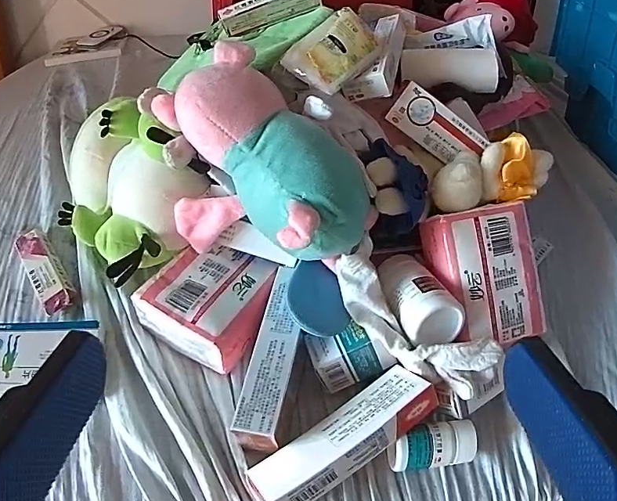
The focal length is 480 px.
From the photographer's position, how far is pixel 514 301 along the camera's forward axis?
391 mm

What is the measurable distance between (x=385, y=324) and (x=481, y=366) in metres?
0.08

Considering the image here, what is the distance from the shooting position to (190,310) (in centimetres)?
37.6

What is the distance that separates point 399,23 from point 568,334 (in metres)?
0.39

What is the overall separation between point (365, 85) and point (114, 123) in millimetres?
246

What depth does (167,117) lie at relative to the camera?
1.245 ft

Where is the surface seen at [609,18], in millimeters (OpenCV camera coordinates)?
(523, -379, 635)

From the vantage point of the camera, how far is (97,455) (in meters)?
0.32

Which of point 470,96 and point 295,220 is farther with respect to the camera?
point 470,96

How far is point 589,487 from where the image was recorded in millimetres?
80

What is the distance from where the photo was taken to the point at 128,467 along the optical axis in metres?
0.32

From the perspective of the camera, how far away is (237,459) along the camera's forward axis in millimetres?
329

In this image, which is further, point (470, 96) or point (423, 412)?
point (470, 96)

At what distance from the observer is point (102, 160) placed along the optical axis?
45.5 cm

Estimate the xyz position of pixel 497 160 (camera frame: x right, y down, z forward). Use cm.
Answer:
(16.3, -7.4, 38.6)

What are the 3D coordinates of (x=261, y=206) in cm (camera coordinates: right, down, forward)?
(-3.3, -3.1, 33.4)

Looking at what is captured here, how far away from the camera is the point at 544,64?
0.80 meters

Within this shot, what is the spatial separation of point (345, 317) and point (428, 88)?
0.27m

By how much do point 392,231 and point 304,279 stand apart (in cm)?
8.1

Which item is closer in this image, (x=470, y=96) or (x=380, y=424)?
(x=380, y=424)

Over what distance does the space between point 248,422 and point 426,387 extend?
12.7cm
